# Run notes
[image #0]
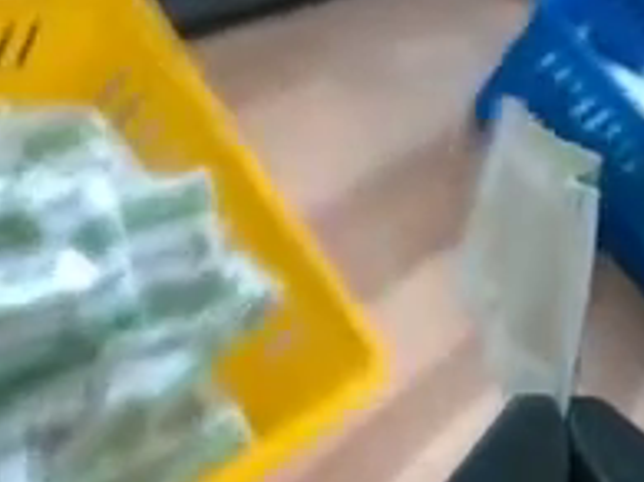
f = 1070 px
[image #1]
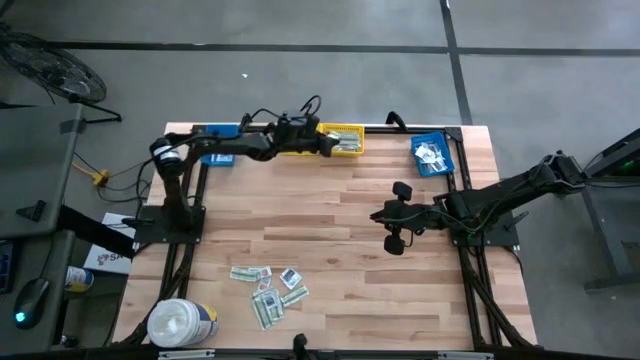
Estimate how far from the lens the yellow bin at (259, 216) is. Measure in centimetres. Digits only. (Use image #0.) 23.3
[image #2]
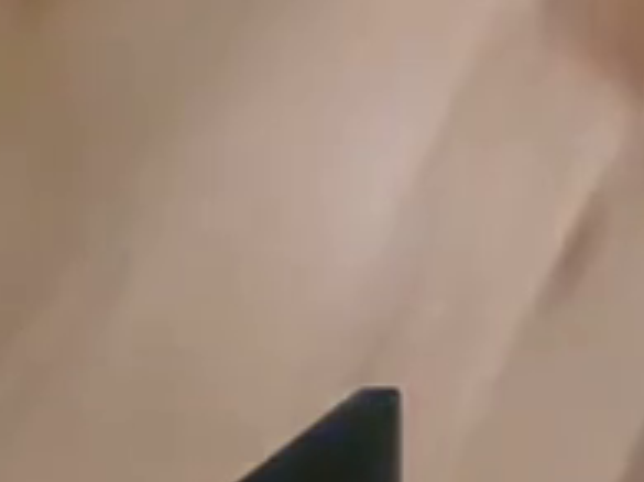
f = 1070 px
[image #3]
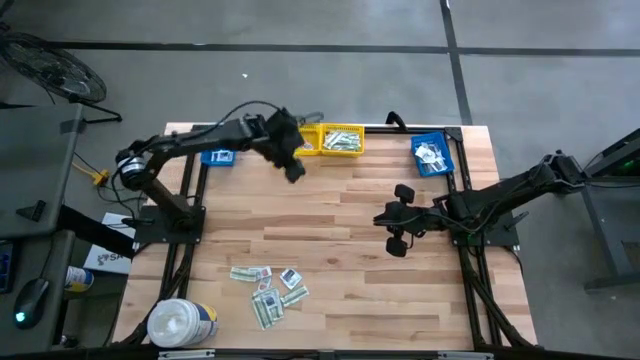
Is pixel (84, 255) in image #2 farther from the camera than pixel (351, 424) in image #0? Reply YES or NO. NO
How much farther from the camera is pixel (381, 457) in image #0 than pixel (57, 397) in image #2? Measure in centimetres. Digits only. 5.4
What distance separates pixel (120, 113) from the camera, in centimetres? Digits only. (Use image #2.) 24.3
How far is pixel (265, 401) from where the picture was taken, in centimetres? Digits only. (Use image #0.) 23.6
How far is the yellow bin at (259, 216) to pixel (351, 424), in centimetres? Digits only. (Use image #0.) 7.8
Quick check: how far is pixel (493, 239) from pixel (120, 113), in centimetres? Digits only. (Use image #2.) 9.2
